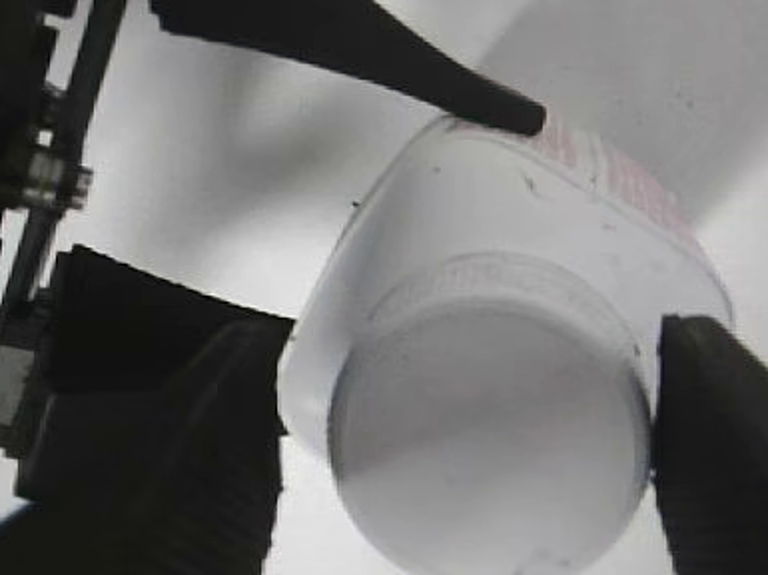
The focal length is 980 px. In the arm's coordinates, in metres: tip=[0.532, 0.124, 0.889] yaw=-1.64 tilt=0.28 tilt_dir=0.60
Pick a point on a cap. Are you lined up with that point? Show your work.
Cap: pixel (489, 450)
Spot straight below the gripper: (468, 393)
Offset right in the image: about 0.004 m
Offset up in the image: about -0.004 m
Image right, in the arm's axes = (cos(yaw), sin(yaw)) = (cos(-1.64), sin(-1.64)) = (-0.069, -0.998)
Image up, in the arm's axes = (-sin(yaw), cos(yaw)) = (0.998, -0.069)
Move = offset right * image right + offset up * image up = 0.004 * (-0.069, -0.998) + (-0.004) * (0.998, -0.069) = (-0.004, -0.004) m
New position = tip + move = (0.532, 0.124) + (-0.004, -0.004) = (0.528, 0.120) m
Distance to move = sqrt((-0.004)^2 + (-0.004)^2) = 0.006 m
Lined up (within 0.02 m)? 0.006 < 0.02, so yes
